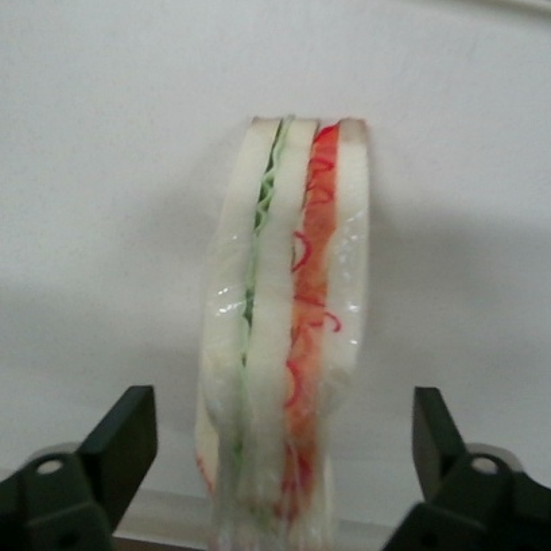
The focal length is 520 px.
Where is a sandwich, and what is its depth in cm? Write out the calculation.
Location: (283, 322)
Edge pixels: (202, 326), (360, 342)
Size in pixels = sqrt((360 - 202)^2 + (342 - 326)^2) = 159 px
Actual size ≈ 4.6 cm
Distance = focal length * actual size / size in pixels = 520 * 4.6 / 159 = 15.0 cm
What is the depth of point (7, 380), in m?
0.238
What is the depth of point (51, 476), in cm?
10.6
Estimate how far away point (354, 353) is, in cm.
15.0
